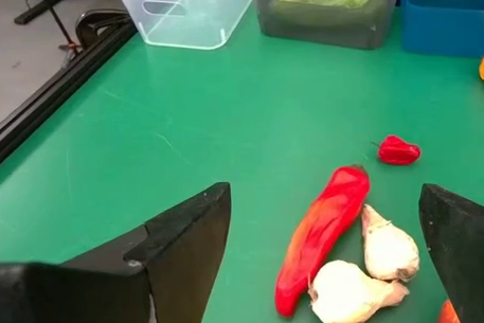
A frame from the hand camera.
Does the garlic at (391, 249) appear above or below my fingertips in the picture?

below

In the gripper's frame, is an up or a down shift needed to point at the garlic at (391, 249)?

down

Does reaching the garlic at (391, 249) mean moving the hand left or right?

right

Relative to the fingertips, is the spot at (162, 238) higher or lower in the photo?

lower

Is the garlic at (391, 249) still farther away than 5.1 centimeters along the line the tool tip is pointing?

yes

